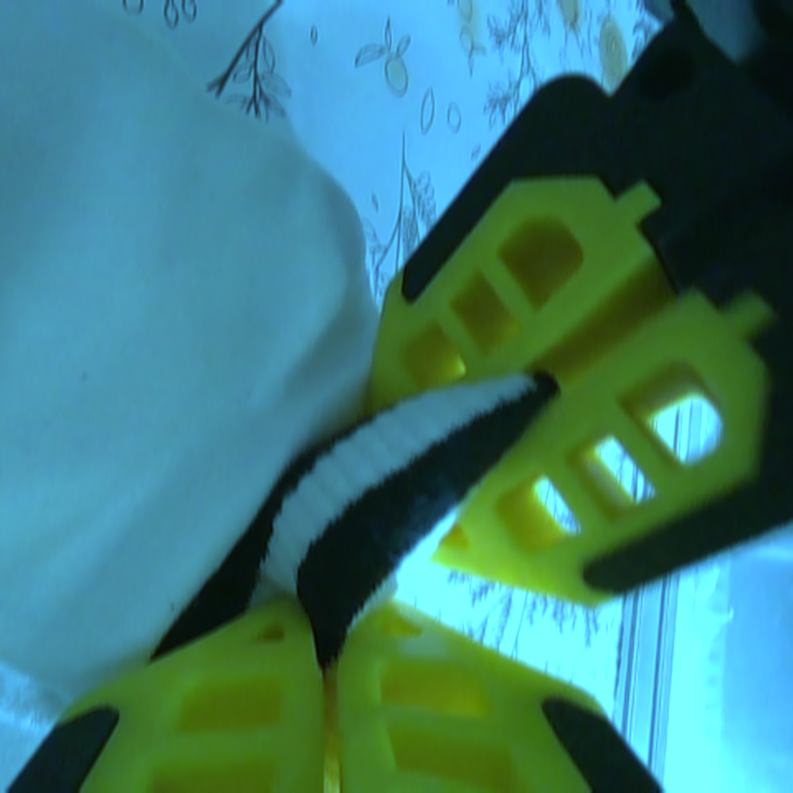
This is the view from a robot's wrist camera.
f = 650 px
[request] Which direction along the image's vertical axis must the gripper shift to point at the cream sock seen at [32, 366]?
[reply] up
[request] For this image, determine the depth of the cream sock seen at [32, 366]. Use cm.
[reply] 8.7
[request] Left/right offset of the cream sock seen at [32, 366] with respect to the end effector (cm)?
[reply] 4.0 to the left
